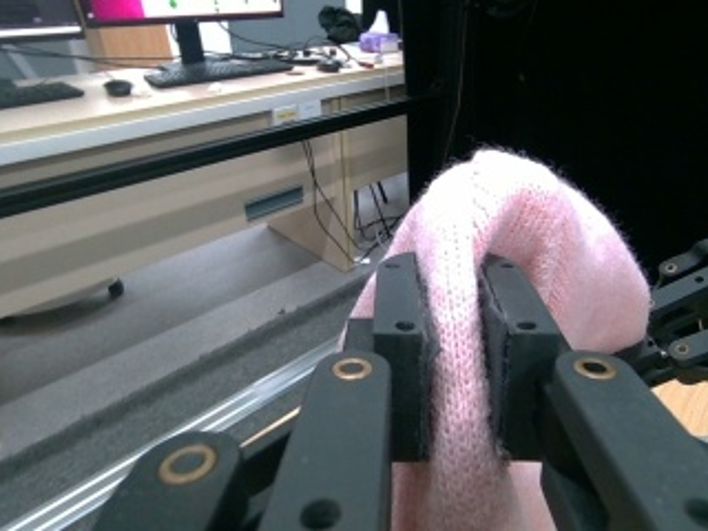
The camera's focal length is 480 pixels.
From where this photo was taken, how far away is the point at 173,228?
1.38 metres
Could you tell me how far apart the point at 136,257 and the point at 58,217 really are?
0.21 metres
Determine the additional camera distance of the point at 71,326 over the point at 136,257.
0.32 metres
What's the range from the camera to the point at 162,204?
1.34 metres
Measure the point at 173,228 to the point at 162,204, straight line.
0.08 metres
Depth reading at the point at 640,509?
0.05 metres
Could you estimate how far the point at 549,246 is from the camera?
0.12 metres
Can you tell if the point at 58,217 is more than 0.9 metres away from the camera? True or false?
true
